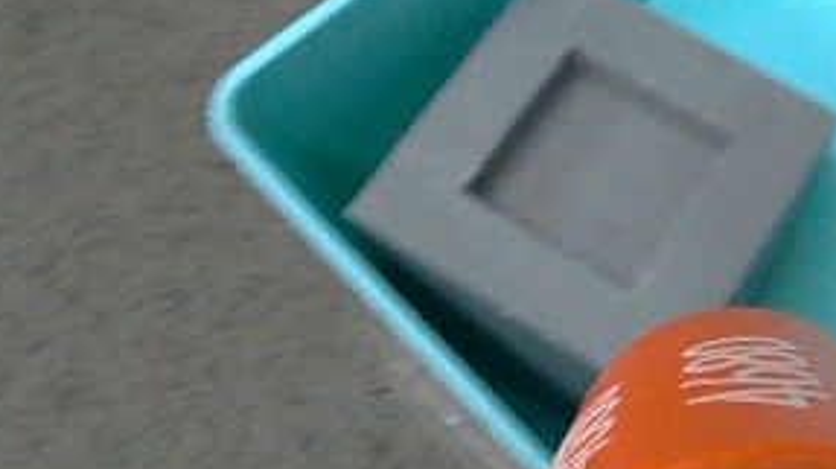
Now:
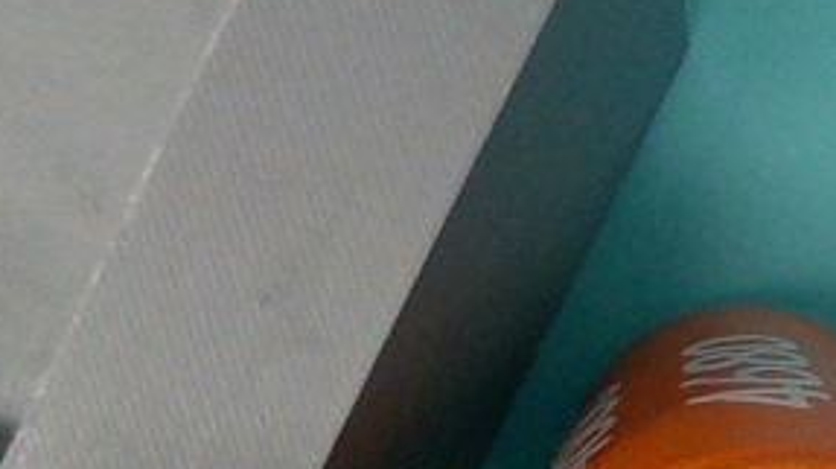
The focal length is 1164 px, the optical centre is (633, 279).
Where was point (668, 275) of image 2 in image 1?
hidden
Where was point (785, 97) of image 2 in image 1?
out of view
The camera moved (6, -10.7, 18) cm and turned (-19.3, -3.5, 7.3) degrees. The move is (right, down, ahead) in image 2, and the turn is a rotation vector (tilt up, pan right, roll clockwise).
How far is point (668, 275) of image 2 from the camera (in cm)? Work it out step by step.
Match in image 1: hidden, so can't triangulate
Estimated depth: about 15.2 cm
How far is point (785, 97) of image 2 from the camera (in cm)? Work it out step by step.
Match in image 1: out of view, so can't triangulate
Estimated depth: about 15.2 cm
